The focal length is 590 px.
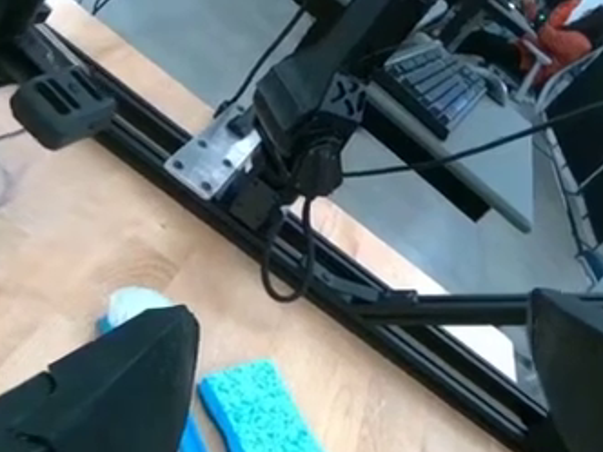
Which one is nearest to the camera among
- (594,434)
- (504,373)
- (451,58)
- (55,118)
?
(594,434)

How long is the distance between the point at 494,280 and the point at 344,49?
259.3 centimetres

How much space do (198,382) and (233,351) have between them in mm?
43

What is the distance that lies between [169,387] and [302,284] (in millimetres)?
433

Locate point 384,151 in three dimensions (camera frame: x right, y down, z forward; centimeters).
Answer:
(12.3, -11.1, 87.3)

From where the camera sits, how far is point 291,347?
48.3 cm

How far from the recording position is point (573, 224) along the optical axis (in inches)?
154.16

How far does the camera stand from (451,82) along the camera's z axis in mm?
1059

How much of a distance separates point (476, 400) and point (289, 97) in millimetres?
334

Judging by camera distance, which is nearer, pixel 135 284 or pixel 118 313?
pixel 118 313

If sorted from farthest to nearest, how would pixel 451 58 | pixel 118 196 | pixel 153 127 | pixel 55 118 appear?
pixel 451 58
pixel 153 127
pixel 118 196
pixel 55 118

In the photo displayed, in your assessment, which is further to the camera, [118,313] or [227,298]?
[227,298]

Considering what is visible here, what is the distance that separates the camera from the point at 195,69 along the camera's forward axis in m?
2.463

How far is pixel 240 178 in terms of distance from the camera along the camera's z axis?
0.550 metres

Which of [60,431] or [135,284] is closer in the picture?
[60,431]

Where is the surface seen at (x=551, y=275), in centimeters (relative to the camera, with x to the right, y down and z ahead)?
(140.7, 27.5, 330.9)

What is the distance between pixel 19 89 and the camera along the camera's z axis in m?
0.291

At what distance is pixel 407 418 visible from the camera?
1.672 ft

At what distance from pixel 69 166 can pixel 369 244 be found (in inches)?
13.00

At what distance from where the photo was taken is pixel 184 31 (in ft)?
8.667

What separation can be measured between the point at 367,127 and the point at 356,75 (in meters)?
0.411

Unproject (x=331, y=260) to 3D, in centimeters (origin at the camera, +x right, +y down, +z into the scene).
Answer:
(2.9, 3.3, 57.7)

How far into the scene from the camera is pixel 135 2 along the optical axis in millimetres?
2549
